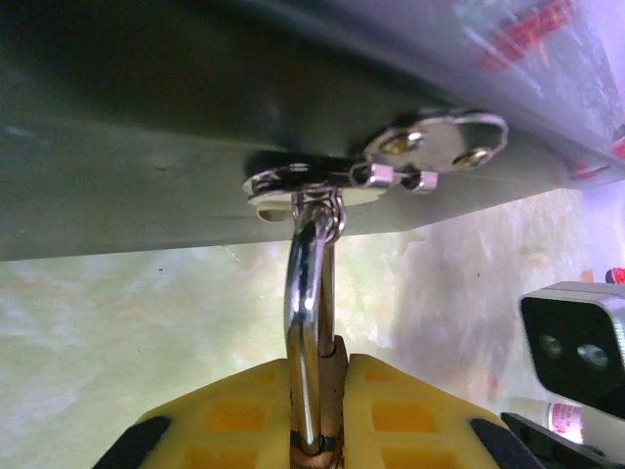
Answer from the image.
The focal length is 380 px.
Which lies at a shorter distance from the camera: point (94, 406) or the hasp @ (430, 147)?
the hasp @ (430, 147)
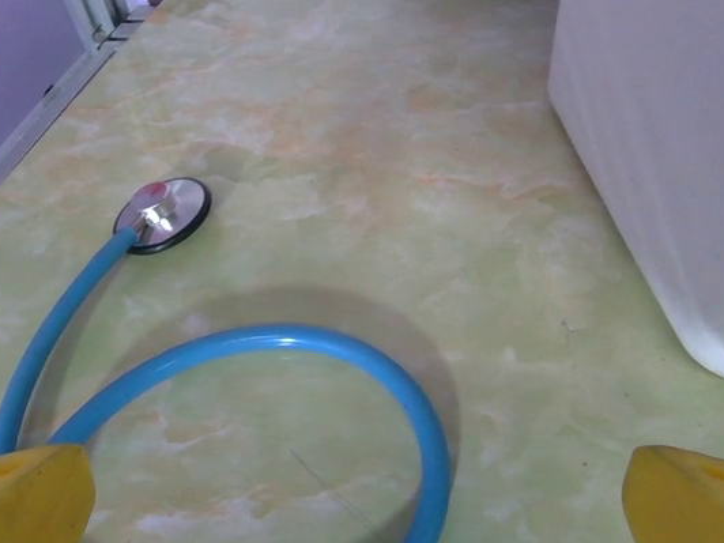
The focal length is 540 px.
Which lies at a shorter distance from the camera: the blue stethoscope tube @ (323, 344) or point (154, 248)?
the blue stethoscope tube @ (323, 344)
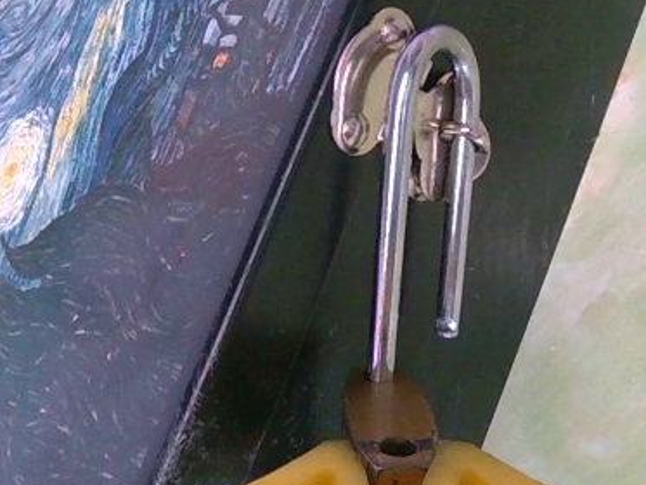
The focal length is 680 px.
Which lies at a shorter distance from the camera: the hasp @ (369, 90) or the painted box @ (94, 215)?
the hasp
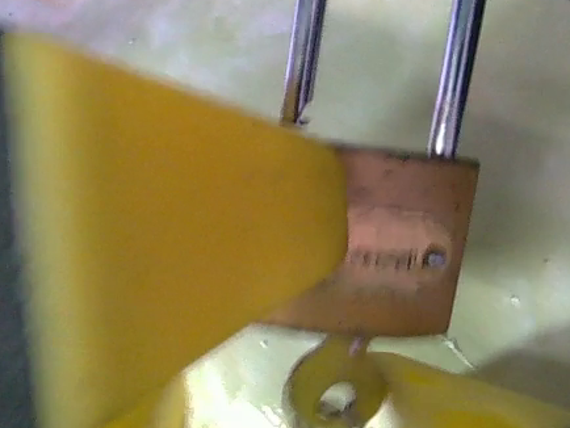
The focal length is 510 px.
Which lies at a shorter distance from the camera: point (543, 264) or the brass padlock @ (401, 239)?
the brass padlock @ (401, 239)
